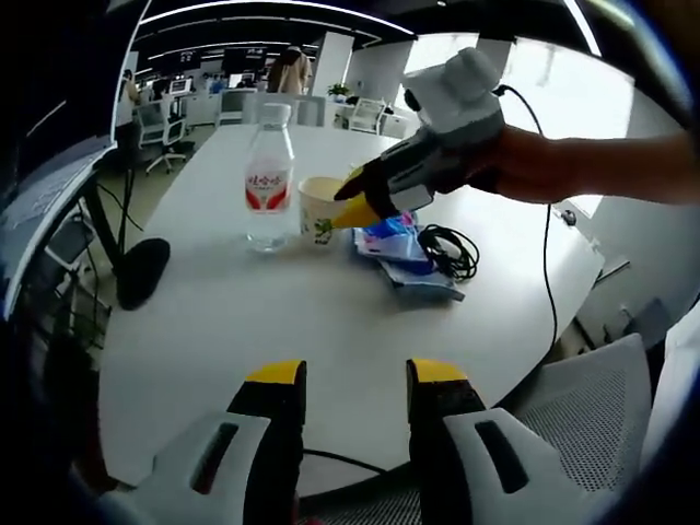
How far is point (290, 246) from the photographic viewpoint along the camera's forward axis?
0.972 feet

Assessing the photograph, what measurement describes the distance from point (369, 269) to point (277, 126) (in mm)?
203

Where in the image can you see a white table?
(273,317)

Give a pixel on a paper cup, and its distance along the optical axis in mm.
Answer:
(317,209), 254 mm

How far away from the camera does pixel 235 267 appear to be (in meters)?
0.247

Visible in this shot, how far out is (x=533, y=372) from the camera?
0.707 feet

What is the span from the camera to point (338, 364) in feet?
0.633

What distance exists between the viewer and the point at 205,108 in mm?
3163

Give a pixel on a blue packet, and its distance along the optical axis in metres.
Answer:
(395, 244), 0.283 metres

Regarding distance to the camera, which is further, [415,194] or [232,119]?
[232,119]

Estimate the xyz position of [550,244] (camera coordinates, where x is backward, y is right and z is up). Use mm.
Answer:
(-617, 701, 59)

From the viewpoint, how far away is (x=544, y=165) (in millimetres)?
132

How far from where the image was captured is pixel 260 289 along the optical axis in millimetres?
235

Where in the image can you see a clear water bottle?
(269, 177)

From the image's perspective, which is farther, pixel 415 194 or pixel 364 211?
pixel 364 211

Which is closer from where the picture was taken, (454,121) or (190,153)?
(454,121)

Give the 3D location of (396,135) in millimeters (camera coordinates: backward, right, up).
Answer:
(-3271, 633, 2006)

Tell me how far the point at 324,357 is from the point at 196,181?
1.433 ft

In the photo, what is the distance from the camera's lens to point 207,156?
482 millimetres

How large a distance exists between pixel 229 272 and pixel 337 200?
150 mm

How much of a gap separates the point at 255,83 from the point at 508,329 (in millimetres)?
3593
